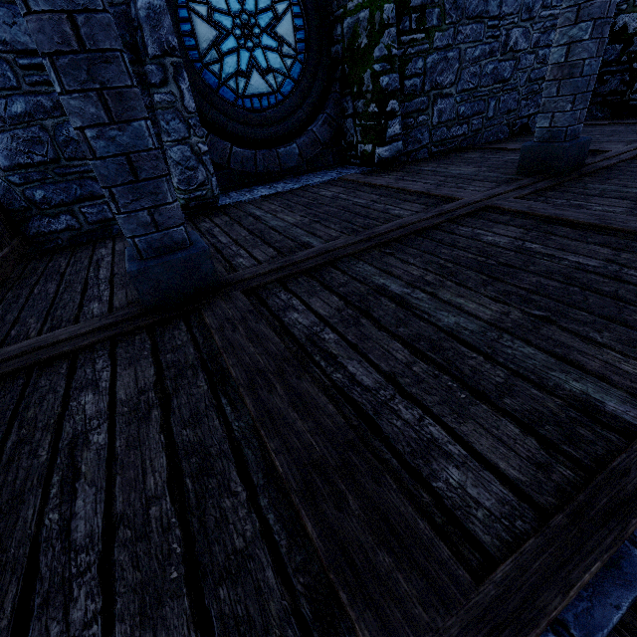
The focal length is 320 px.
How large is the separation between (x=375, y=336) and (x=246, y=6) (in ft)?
19.4

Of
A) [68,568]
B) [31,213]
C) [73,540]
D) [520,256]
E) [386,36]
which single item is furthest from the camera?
[386,36]

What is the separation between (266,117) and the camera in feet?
18.3

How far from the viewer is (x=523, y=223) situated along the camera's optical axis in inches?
111

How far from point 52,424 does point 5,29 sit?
164 inches

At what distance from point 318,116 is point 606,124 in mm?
6173

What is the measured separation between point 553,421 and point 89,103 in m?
2.63

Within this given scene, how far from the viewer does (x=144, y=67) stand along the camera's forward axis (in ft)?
12.2

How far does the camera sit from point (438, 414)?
50.4 inches

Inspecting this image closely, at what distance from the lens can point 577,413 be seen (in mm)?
1201

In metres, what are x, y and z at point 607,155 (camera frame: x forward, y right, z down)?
(4.31, 3.91, -2.20)

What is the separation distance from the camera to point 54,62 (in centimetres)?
157

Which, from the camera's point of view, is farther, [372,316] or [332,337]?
[372,316]

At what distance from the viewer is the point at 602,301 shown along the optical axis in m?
1.75

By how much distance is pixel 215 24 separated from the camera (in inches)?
187

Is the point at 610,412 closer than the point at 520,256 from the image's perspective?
Yes

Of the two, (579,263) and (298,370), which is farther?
(579,263)

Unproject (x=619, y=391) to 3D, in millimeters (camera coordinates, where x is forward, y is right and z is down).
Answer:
(1258, 1189, 289)

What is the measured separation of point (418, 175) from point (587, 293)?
3.74m

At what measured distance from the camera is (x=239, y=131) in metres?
5.41

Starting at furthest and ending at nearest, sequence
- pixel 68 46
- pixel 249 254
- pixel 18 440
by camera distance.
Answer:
1. pixel 249 254
2. pixel 68 46
3. pixel 18 440

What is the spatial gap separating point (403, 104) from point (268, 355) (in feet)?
19.0

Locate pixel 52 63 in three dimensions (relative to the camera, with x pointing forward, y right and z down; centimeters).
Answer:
(157, -131, -126)
